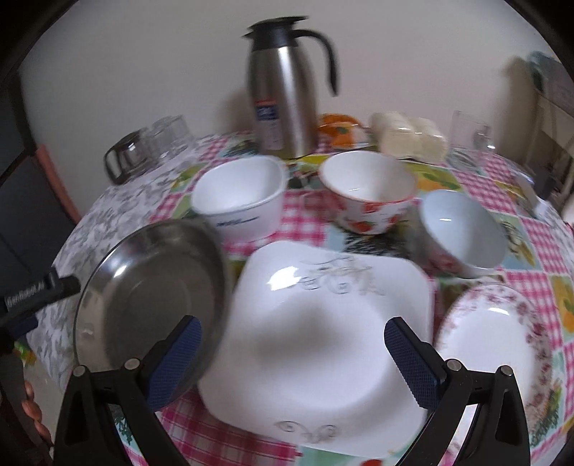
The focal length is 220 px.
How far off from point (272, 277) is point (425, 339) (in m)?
0.143

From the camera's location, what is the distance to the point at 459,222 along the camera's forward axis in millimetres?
207

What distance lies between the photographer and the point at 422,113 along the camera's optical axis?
1.338ft

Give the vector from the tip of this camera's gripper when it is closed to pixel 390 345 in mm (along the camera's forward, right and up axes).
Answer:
(-35, 48, -10)

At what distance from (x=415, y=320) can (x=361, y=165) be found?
198 mm

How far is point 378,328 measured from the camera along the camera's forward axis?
17.1 cm

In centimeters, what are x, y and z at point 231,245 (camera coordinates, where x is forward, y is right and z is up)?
(25.7, -7.0, 0.9)

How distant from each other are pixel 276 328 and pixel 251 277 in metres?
0.050

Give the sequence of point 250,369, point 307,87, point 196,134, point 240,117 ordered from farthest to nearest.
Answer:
point 196,134, point 240,117, point 307,87, point 250,369

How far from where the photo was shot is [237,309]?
17.5 centimetres

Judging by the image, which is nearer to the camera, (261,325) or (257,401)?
(257,401)

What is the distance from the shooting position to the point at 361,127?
0.400m

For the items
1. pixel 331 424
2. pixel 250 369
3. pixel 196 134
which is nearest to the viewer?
pixel 331 424

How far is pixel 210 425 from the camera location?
0.132 m

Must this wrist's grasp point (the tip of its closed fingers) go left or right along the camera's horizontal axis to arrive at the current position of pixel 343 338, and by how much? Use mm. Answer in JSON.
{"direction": "right", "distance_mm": 43}

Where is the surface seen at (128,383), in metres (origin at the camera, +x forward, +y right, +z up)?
(0.049, -0.055, -0.044)

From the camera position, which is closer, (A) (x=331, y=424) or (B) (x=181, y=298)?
(A) (x=331, y=424)

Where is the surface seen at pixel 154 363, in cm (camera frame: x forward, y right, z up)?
(6.3, -5.1, -4.1)

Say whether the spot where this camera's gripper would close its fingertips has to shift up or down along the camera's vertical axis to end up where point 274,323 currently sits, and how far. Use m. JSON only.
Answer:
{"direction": "down", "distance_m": 0.025}

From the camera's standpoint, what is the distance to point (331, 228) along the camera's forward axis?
0.846 ft

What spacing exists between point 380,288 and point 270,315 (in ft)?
0.332

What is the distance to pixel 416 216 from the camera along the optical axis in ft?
0.842

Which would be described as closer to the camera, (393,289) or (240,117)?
(393,289)

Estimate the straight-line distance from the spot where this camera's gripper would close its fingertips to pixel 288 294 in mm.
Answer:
71

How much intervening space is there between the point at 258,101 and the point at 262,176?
0.156 meters

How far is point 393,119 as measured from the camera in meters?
0.315

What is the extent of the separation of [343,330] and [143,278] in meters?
0.246
